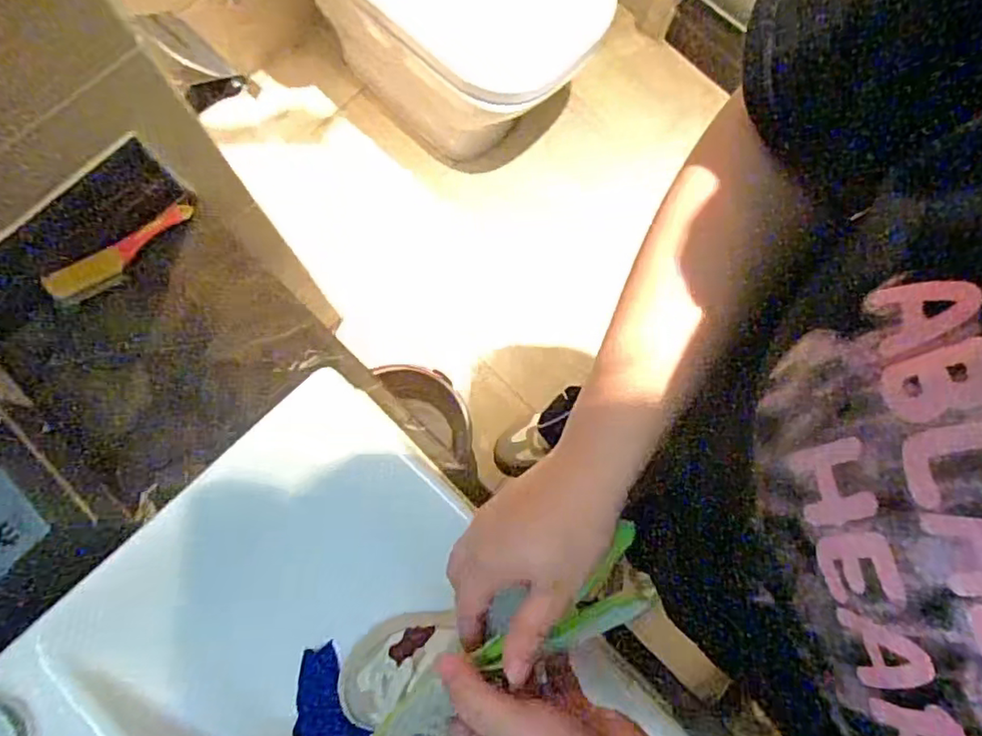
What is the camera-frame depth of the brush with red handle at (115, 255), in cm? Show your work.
Edge pixels: (48, 294), (194, 211)
Actual size across the view ~ 17.8 cm
Size in pixels = sqrt((194 - 48)**2 + (294 - 211)**2) = 168 px
Focal length ~ 620 px
Distance = focal length * actual size / size in pixels = 620 * 17.8 / 168 = 65.7 cm
